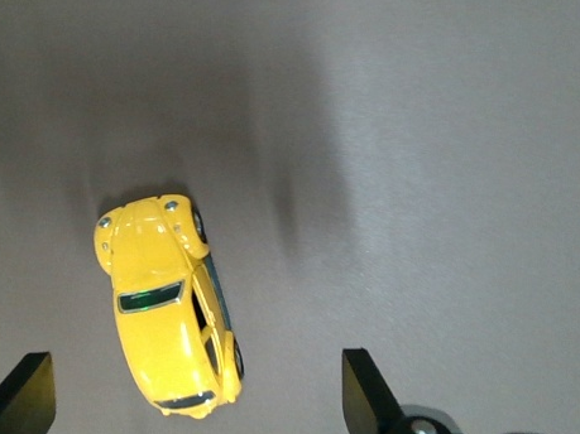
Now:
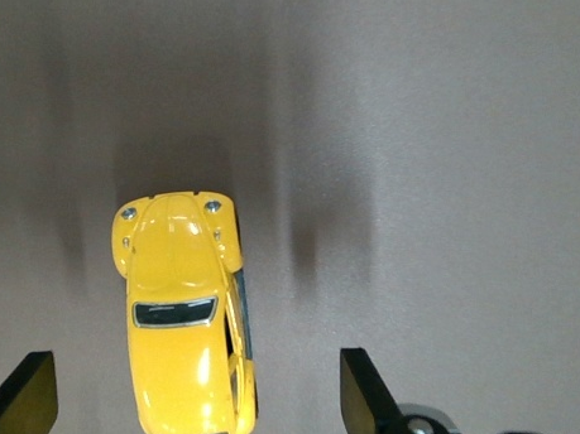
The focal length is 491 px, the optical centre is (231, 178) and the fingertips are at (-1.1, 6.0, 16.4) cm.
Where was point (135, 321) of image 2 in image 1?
[121, 308]
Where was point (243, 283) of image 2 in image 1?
[213, 266]
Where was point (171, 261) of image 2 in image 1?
[142, 256]
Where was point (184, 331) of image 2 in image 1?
[160, 310]
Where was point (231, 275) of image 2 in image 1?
[199, 261]
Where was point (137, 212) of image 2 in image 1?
[111, 220]
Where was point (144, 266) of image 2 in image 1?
[123, 264]
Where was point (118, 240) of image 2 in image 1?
[99, 245]
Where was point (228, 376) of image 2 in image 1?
[201, 344]
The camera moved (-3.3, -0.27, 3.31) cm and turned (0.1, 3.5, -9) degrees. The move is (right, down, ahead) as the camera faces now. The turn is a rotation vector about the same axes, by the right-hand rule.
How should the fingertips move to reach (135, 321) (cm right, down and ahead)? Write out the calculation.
Same point in image 1: (121, 308)
Lens distortion: small
Corrected for the turn = (121, 308) rotated by (-0.1, -3.5, 9) degrees = (70, 290)
Shift in x = 70 - 135 = -65 px
Pixels from centre = 70 - 231 = -161 px
Depth = (focal length · move right - pixels from centre · move ahead) / shift = (491 · (-3.3) - (-161) · 3.31) / (-65) = (-1620.3 - (-532.91)) / (-65) = -1087.39 / (-65) = 16.7 cm
Right of the camera = (x - centre x) · depth / focal length = (135 - 231) · 16.7 / 491 = -3.3 cm
Down from the camera = (y - centre y) · depth / focal length = (321 - 178) · 16.7 / 491 = 4.9 cm
From the fingertips = (right, down, depth) - fingertips = (-3.3, 4.9, 16.7) - (-1.1, 6.0, 16.4) = (-2.2, -1.1, 0.3) cm
Would the fingertips close on that exact spot? maybe
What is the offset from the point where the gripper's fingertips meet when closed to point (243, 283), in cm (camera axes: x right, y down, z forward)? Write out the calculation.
Same point in image 1: (213, 266)
Lens distortion: small
Corrected for the turn = (213, 266) rotated by (-0.1, -3.5, 9) degrees = (169, 261)
Shift in x = 169 - 243 = -74 px
Pixels from centre = 169 - 231 = -62 px
Depth = (focal length · move right - pixels from centre · move ahead) / shift = (491 · (-3.3) - (-62) · 3.31) / (-74) = (-1620.3 - (-205.22)) / (-74) = -1415.08 / (-74) = 19.1 cm
Right of the camera = (x - centre x) · depth / focal length = (243 - 231) · 19.1 / 491 = 0.5 cm
Down from the camera = (y - centre y) · depth / focal length = (283 - 178) · 19.1 / 491 = 4.1 cm
From the fingertips = (right, down, depth) - fingertips = (0.5, 4.1, 19.1) - (-1.1, 6.0, 16.4) = (1.6, -1.9, 2.7) cm
Would the fingertips close on that exact spot? no
